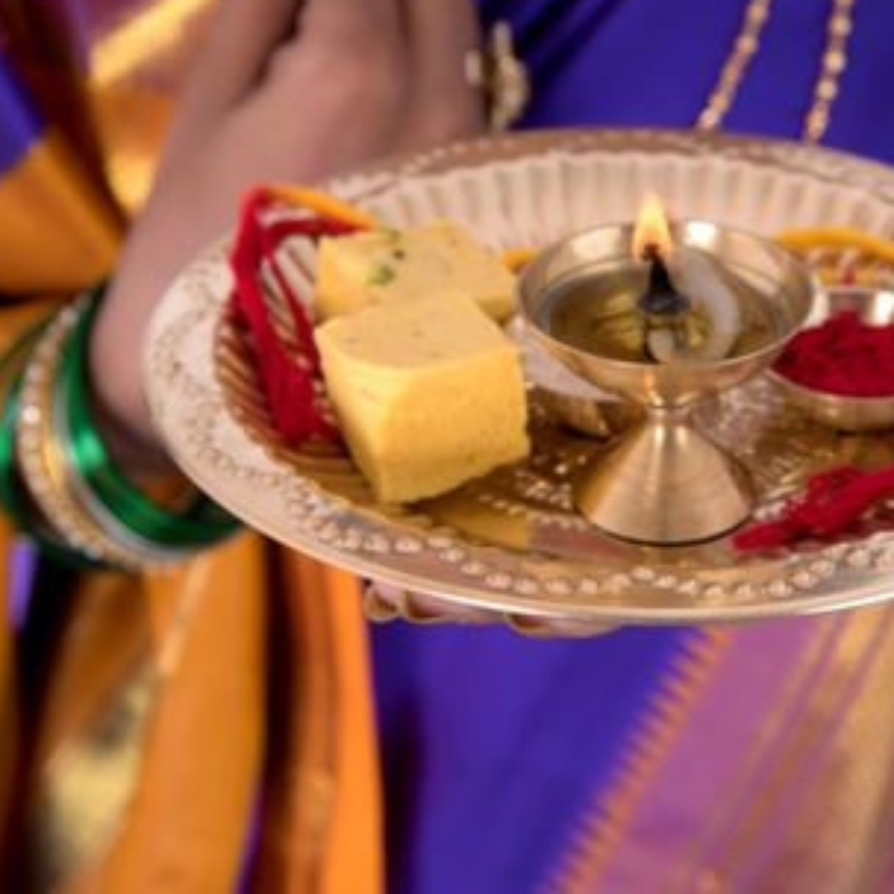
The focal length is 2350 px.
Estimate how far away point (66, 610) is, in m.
0.740
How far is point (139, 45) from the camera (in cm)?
68.3
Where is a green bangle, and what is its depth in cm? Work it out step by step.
Location: (110, 477)
Edges: (60, 363), (186, 551)
Span in pixels = sqrt((186 - 60)**2 + (551 - 363)**2) = 226 px
Real span ~ 6.3 cm
Depth = focal length * real span / span in pixels = 2350 * 6.3 / 226 = 65.5 cm
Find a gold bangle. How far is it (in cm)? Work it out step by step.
Location: (57, 469)
Edges: (36, 342), (104, 563)
Span in pixels = sqrt((104 - 36)**2 + (563 - 342)**2) = 231 px
Real span ~ 6.4 cm
Depth = focal length * real span / span in pixels = 2350 * 6.4 / 231 = 65.1 cm
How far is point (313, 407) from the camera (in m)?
0.520
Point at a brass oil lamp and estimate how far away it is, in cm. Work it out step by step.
Location: (666, 357)
Edges: (654, 198), (666, 542)
Span in pixels = sqrt((666 - 654)**2 + (542 - 198)**2) = 344 px
Real span ~ 7.4 cm
Depth = focal length * real span / span in pixels = 2350 * 7.4 / 344 = 50.6 cm
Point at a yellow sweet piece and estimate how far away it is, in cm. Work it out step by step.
Location: (424, 392)
Edges: (336, 319), (510, 463)
Span in pixels = sqrt((510 - 336)**2 + (463 - 319)**2) = 226 px
Real span ~ 4.8 cm
Depth = focal length * real span / span in pixels = 2350 * 4.8 / 226 = 49.9 cm
